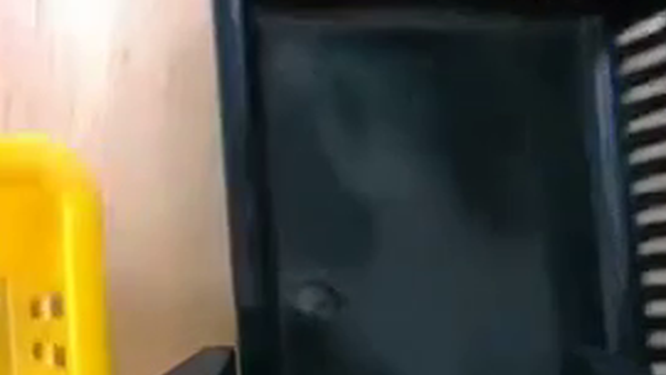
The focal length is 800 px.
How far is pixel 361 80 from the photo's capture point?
7.00 inches

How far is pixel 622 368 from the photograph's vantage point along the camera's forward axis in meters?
0.09

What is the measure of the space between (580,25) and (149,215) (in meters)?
0.11

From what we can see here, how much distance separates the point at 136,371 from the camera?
0.15 metres

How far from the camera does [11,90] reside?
156mm

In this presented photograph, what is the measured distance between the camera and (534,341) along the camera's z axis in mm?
180

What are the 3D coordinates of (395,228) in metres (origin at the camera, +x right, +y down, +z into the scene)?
(0.014, 0.009, 0.175)

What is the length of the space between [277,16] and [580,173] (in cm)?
8.0

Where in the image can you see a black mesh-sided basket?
(534, 220)

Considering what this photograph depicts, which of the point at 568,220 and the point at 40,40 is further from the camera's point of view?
the point at 568,220

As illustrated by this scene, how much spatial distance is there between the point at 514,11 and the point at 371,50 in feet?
0.12

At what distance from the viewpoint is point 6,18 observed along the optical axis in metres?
0.16

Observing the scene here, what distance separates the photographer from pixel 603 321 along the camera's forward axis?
18.6 centimetres

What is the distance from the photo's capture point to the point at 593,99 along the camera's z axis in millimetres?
194

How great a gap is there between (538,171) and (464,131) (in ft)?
0.07

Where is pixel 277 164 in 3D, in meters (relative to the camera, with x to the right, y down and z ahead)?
(-0.012, -0.005, 0.169)

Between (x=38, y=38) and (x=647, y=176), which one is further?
(x=647, y=176)
